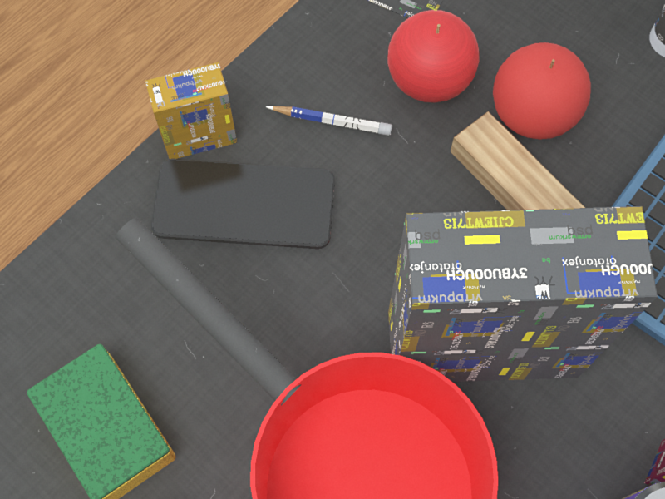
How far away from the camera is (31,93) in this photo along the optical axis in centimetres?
162.5

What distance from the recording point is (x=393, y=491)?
29.09 inches

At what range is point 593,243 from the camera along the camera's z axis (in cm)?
59.9

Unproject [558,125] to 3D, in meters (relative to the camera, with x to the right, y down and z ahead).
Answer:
(0.191, -0.105, 0.808)

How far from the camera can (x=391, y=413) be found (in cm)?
76.1

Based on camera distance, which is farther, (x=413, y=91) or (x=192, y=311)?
(x=413, y=91)

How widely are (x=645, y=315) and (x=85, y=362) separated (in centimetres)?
45.2

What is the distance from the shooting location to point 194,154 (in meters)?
0.851

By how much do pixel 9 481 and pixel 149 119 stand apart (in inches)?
37.52

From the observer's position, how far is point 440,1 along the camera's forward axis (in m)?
0.912

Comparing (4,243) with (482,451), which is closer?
(482,451)

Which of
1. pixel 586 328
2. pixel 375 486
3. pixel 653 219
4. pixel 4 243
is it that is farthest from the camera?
pixel 4 243

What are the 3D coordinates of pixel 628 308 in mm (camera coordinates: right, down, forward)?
(189, 38, 608)

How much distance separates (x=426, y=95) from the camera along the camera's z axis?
0.831m

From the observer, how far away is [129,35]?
65.72 inches

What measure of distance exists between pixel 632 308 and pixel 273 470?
0.305 meters

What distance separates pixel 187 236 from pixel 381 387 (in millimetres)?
210
